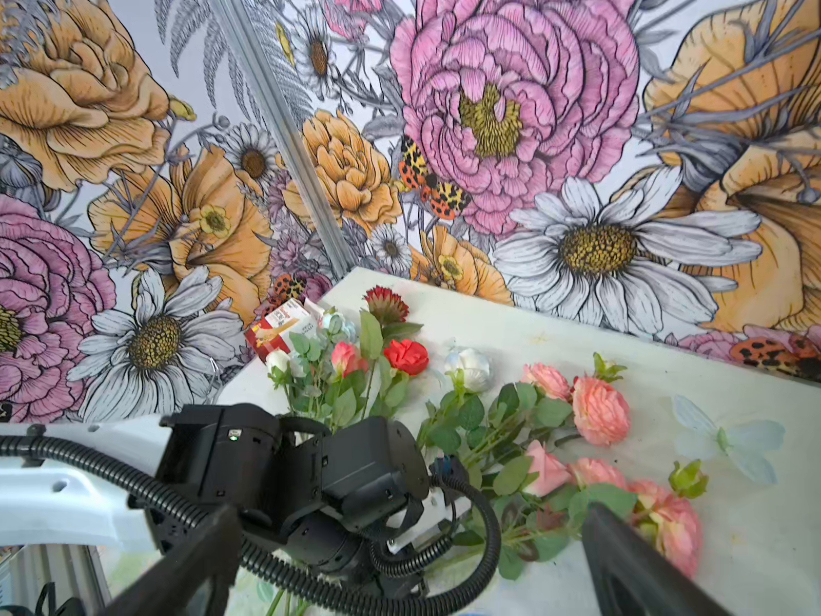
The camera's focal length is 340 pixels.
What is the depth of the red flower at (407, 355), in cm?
57.5
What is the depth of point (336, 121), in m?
0.660
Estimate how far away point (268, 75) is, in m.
0.686
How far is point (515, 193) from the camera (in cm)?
53.0
